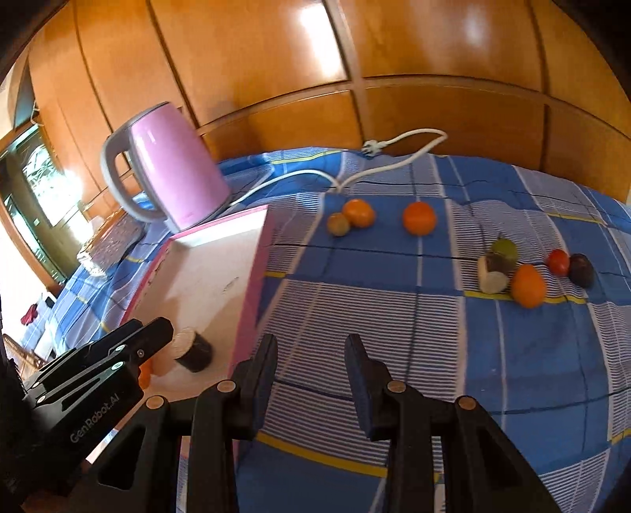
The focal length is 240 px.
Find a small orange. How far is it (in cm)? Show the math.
Pixel: (360, 214)
Endpoints: (349, 200), (369, 226)
Size in pixels = sqrt((369 - 349)**2 + (226 - 200)**2) = 33 px
True size ~ 3.9 cm
Depth = focal length * true size / size in pixels = 240 * 3.9 / 33 = 28.4 cm
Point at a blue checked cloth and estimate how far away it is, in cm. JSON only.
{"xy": [316, 285], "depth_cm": 23.7}
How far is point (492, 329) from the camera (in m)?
0.155
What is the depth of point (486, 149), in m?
0.321
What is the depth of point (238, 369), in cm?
8.8
